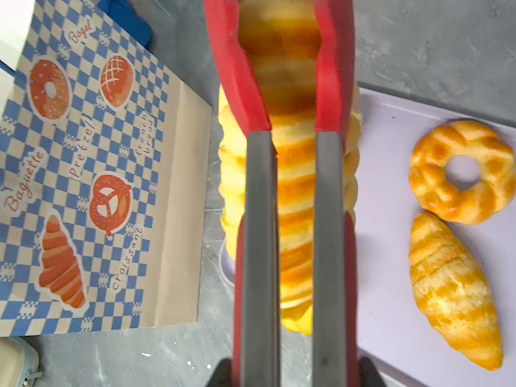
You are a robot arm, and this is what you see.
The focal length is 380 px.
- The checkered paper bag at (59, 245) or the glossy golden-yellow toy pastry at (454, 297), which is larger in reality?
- The checkered paper bag.
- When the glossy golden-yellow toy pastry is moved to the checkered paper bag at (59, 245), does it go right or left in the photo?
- Left.
